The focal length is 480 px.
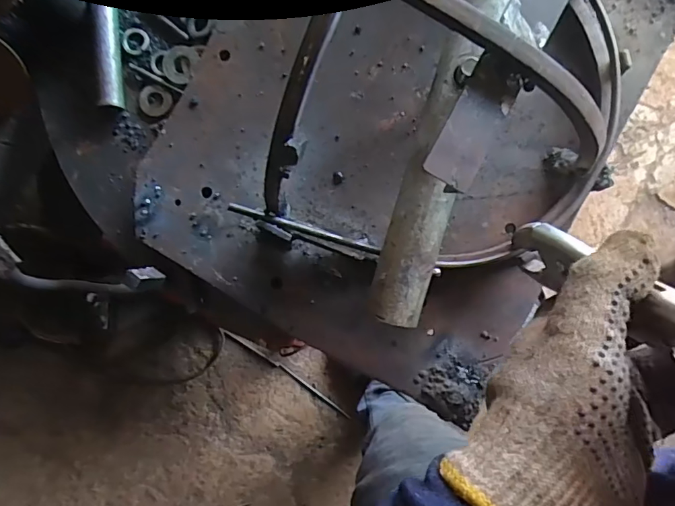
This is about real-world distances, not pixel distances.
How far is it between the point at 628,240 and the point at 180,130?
10.91 inches

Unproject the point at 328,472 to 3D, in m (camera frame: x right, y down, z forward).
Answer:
(-0.021, 0.519, 1.133)

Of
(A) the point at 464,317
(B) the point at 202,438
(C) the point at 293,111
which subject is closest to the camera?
(C) the point at 293,111

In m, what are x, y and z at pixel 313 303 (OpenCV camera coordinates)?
(-0.016, 0.034, 0.324)

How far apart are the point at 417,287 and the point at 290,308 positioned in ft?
0.310

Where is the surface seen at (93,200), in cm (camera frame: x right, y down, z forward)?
(-18.0, -3.9, 35.3)

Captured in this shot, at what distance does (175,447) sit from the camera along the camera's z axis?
1136mm

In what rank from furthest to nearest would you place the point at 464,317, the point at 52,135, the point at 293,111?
the point at 52,135, the point at 464,317, the point at 293,111

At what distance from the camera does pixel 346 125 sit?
1.076 ft

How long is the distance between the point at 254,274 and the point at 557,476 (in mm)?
214

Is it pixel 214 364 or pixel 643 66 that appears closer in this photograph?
pixel 643 66

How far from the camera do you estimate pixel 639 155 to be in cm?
117.5

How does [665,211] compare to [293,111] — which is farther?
[665,211]

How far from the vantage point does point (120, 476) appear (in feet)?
3.704

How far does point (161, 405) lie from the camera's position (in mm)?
1163

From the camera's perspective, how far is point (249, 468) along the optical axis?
1147 millimetres

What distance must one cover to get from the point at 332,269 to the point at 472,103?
14.4 centimetres

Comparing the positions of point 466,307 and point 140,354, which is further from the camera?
point 140,354

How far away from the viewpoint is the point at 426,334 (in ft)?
1.052

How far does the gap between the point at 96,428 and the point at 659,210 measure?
145.3 cm

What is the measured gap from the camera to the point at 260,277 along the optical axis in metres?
0.327

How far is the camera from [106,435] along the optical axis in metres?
1.128

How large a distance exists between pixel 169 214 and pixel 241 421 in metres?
0.928
